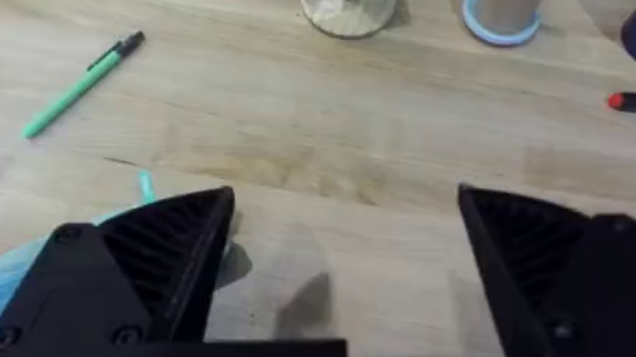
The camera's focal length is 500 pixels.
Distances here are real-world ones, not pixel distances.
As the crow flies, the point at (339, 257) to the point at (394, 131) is 13.1 centimeters.
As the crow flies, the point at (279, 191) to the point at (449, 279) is 16.4 centimeters.
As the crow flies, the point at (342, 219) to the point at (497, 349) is 16.3 centimeters.
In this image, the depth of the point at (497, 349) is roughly 40.1 centimeters.
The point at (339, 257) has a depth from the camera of 42.9 centimeters.
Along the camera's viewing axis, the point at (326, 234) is 43.6 centimeters out.
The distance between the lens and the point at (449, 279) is 42.1 centimeters.
